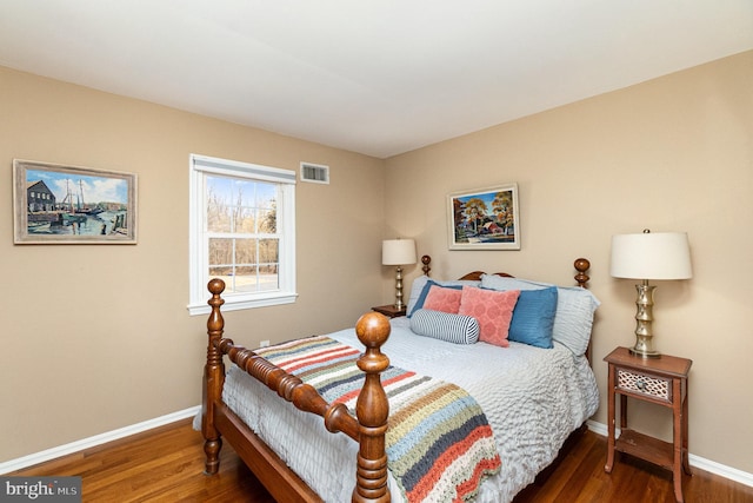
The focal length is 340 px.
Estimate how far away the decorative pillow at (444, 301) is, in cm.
273.6
